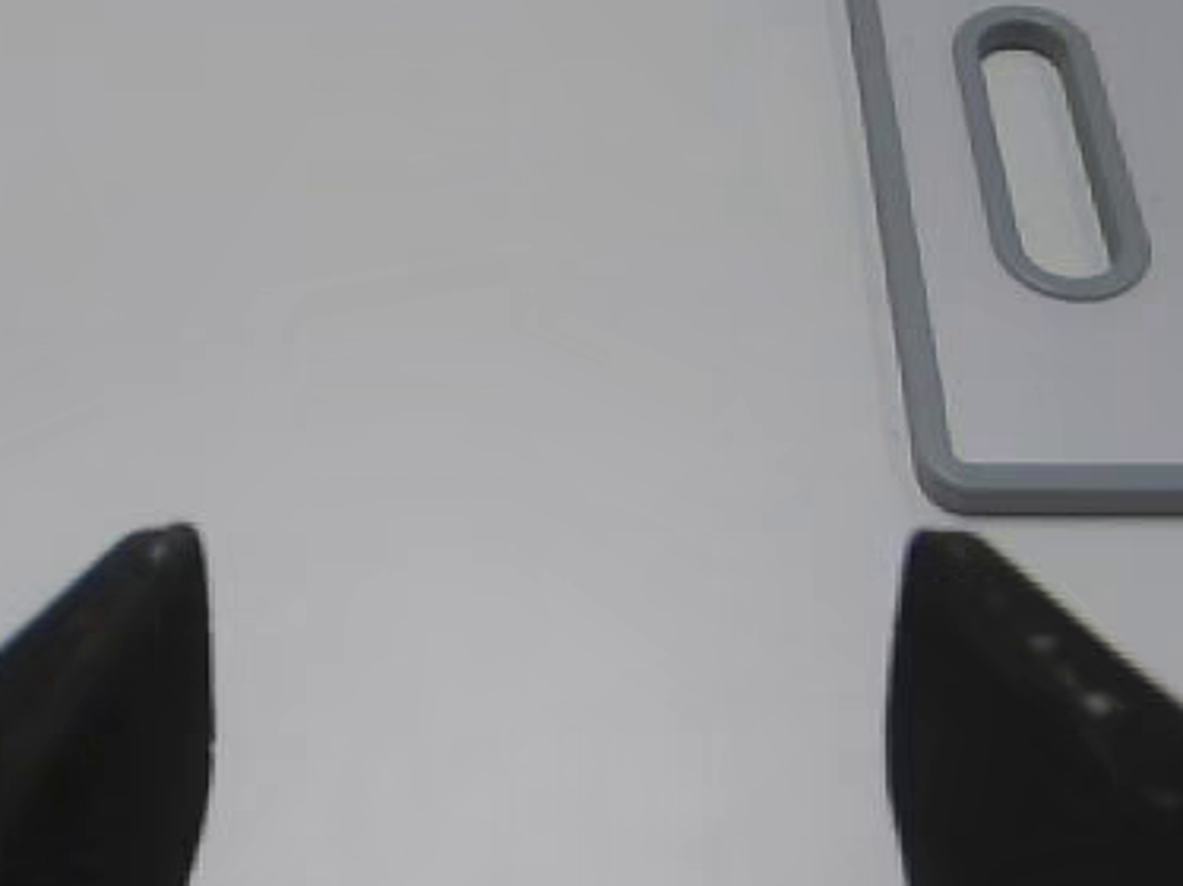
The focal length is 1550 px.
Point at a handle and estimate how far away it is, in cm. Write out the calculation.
Position in the image: (1010, 26)
Endpoints: (978, 174), (1115, 134)
Span in pixels = √((1115 - 978)² + (174 - 134)²) = 143 px
Real span ≈ 4.0 cm
Depth = focal length × real span / span in pixels = 1550 × 4.0 / 143 = 43.4 cm
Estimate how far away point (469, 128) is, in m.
0.467
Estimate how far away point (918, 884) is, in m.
0.112
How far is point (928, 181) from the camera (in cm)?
43.2
